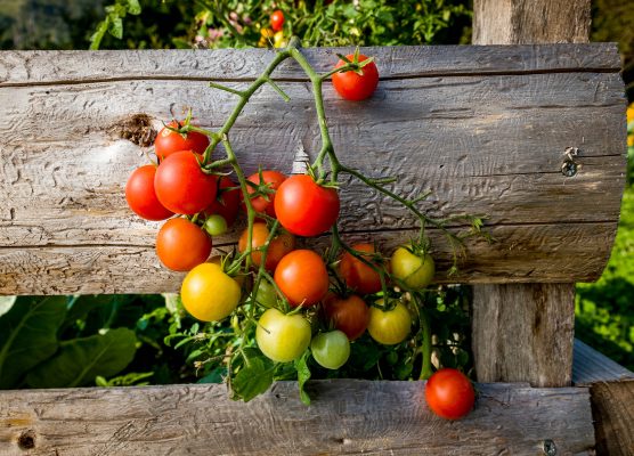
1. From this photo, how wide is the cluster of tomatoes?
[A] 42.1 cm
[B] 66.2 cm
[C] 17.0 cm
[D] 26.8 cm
D
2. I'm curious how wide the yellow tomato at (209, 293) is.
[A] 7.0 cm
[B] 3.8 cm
B
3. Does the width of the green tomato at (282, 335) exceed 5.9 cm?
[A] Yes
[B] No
B
